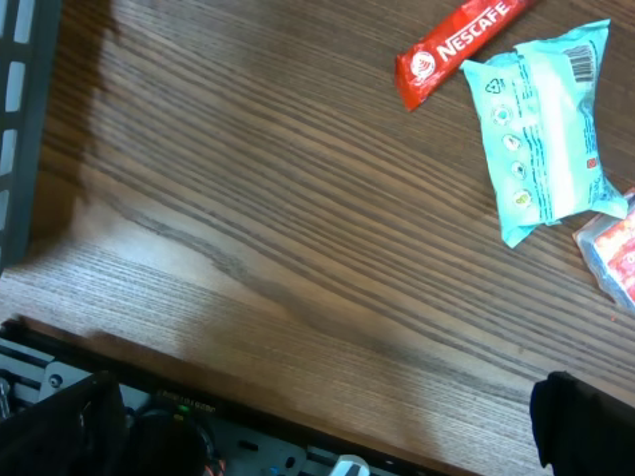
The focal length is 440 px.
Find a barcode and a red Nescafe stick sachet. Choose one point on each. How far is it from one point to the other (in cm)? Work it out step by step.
Barcode: pixel (580, 55), depth ≈ 24.4 cm
Red Nescafe stick sachet: pixel (432, 60), depth ≈ 26.6 cm
Difference across the image ≈ 8.0 cm
Depth difference = 26.6 - 24.4 = 2.2 cm
Straight-line distance = sqrt(difference across the image^2 + depth difference^2) = sqrt(8.0^2 + 2.2^2) = 8.3 cm
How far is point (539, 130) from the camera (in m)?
0.251
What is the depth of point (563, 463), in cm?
8.8
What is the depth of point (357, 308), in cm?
32.3
